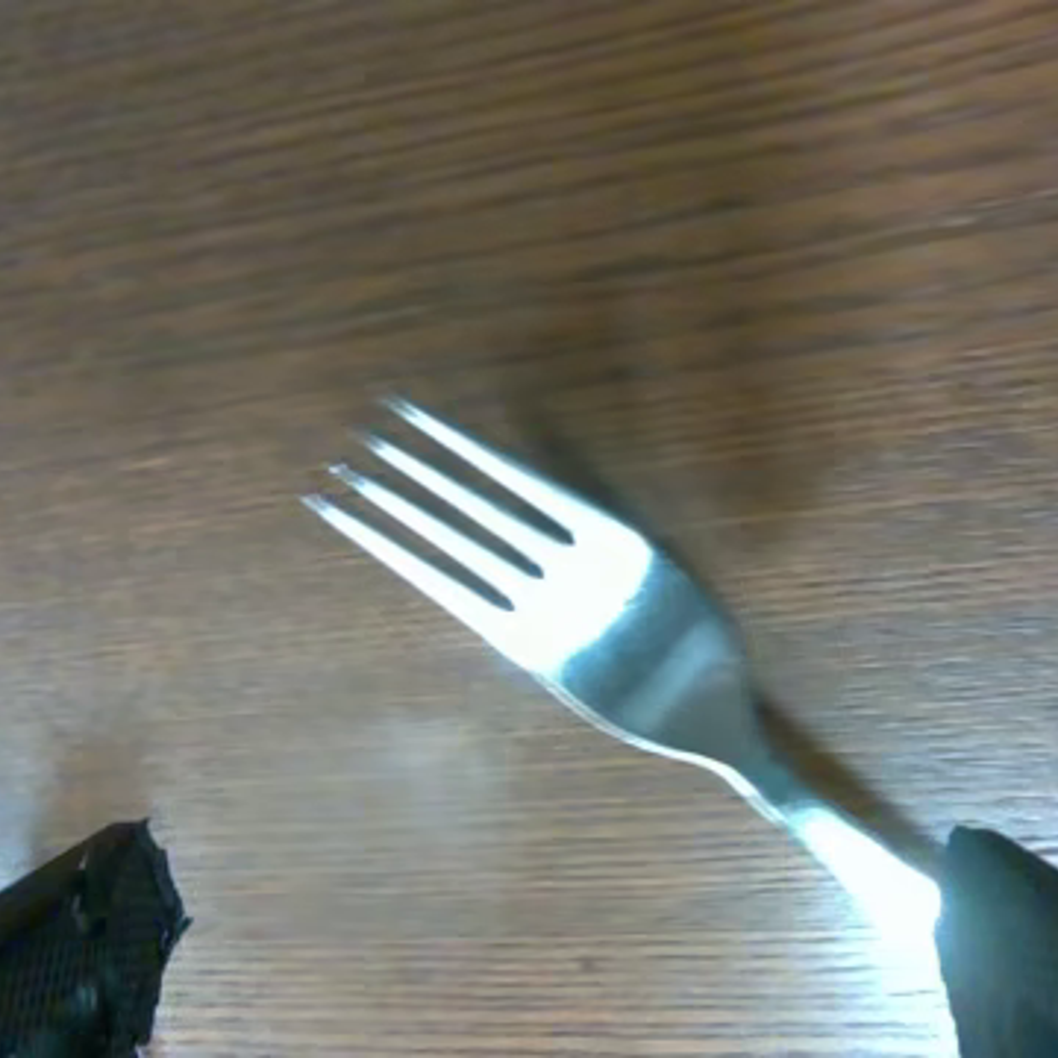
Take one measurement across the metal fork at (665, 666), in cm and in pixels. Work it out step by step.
True span ~ 2.5 cm
Edges: (614, 734), (714, 603)
Apparent span = sqrt((714 - 614)**2 + (734 - 603)**2) = 165 px
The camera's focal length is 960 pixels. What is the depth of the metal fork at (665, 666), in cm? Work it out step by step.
Distance = focal length * true span / apparent span = 960 * 2.5 / 165 = 14.5 cm
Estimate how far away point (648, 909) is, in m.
0.149
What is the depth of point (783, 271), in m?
0.129
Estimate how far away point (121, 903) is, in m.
0.085
